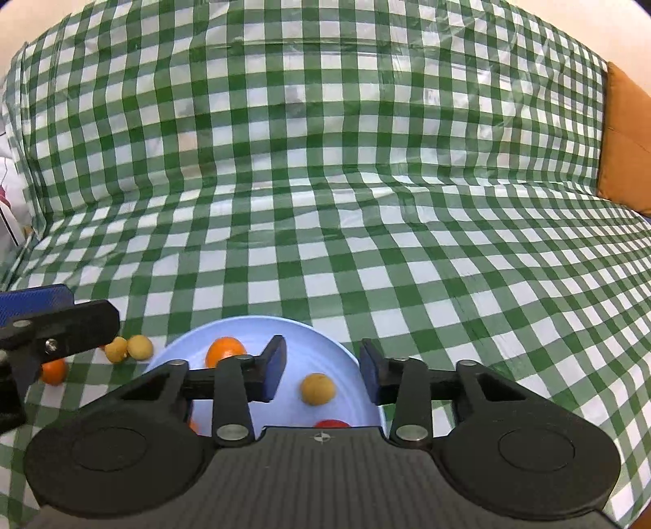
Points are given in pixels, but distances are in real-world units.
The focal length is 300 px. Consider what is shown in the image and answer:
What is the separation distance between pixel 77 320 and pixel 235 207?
375 millimetres

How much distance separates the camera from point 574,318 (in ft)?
0.96

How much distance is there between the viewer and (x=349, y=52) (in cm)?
41.5

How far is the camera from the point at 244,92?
0.42m

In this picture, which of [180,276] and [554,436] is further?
[180,276]

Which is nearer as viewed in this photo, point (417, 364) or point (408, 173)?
point (417, 364)

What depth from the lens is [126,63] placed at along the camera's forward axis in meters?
0.34

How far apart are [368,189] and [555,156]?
531mm

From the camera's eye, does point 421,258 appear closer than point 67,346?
No

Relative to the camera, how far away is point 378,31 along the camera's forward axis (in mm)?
398

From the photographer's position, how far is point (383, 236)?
399 millimetres

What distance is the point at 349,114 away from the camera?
0.47 metres

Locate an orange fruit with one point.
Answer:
(224,350)

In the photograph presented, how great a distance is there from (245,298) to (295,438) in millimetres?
274

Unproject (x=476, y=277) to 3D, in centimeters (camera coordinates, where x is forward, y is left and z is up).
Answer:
(34.5, -19.2, -0.6)

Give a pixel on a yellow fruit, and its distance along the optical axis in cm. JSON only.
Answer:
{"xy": [318, 388], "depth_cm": 22.7}

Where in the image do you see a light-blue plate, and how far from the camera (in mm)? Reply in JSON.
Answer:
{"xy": [309, 337], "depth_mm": 263}

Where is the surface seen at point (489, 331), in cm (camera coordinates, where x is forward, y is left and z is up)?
(29.3, -18.2, -6.4)

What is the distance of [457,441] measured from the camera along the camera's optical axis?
1.99 inches

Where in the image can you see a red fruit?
[332,423]

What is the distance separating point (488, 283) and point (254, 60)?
481 mm
